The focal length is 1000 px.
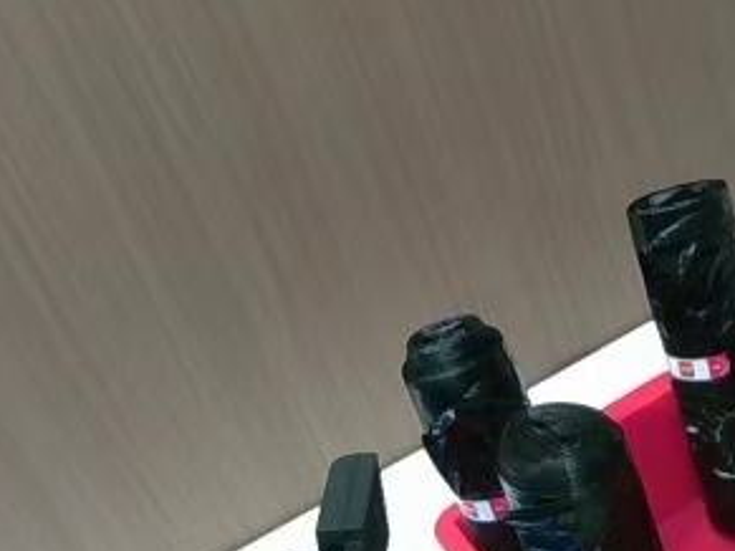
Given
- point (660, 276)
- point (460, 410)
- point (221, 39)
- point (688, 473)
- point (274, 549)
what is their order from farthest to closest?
point (274, 549)
point (221, 39)
point (688, 473)
point (660, 276)
point (460, 410)

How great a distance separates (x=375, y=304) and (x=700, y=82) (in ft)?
0.829

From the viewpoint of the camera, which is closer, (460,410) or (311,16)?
(460,410)

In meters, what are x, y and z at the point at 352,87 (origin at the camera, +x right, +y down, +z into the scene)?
(-0.008, -0.104, 0.553)

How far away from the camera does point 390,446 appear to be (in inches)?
24.68

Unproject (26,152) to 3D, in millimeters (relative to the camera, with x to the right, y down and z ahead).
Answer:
(-165, -62, 519)

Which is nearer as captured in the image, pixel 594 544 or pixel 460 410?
pixel 594 544

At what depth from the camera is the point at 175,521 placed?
600 millimetres

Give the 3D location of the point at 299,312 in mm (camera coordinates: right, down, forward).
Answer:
(-36, 19, 584)

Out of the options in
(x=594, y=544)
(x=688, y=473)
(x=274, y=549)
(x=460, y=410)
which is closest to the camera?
(x=594, y=544)

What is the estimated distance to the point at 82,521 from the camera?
23.00 inches

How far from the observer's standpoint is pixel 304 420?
0.605 m

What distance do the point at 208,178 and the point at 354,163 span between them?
0.260 ft

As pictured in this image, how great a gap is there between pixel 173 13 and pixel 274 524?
0.298m

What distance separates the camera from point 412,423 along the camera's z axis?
0.627 meters

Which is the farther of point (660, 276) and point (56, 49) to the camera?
point (56, 49)

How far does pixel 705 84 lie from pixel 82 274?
1.275ft

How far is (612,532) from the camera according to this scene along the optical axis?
30.1 centimetres

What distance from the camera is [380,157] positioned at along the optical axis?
570 millimetres

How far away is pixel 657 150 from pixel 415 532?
27.4 cm

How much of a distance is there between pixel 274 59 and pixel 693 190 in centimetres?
23.8

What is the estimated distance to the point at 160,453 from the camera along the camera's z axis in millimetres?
585

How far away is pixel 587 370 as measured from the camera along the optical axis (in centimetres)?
64.4
